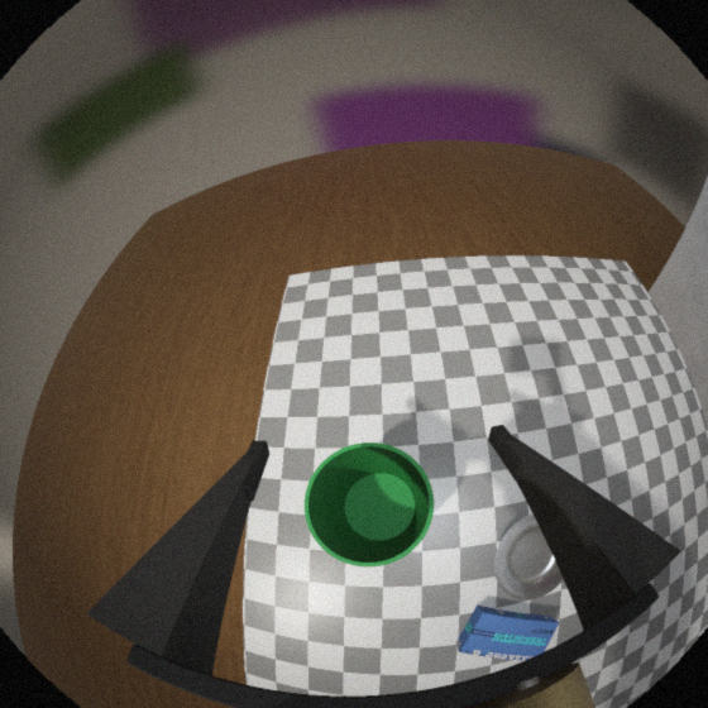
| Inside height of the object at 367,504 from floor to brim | 8.0 centimetres |
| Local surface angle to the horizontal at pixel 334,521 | 85° |
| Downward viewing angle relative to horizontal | 56° |
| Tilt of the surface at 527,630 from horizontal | 0° |
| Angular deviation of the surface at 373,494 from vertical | 90° |
